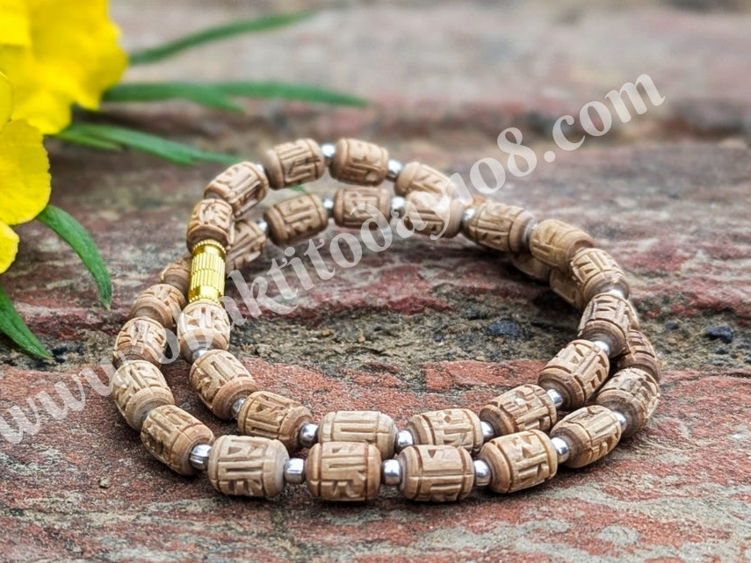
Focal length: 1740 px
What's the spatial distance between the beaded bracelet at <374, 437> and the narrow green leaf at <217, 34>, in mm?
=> Around 104 millimetres
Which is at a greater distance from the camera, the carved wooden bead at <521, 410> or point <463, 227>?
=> Point <463, 227>
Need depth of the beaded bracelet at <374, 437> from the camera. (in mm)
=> Around 226 millimetres
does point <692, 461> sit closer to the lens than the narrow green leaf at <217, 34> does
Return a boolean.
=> True
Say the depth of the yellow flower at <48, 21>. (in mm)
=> Around 267 millimetres
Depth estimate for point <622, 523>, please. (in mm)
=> Around 219 millimetres
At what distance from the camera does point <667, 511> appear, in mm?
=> Around 221 millimetres
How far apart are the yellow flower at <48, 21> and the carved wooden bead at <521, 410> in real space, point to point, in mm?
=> Around 96 millimetres
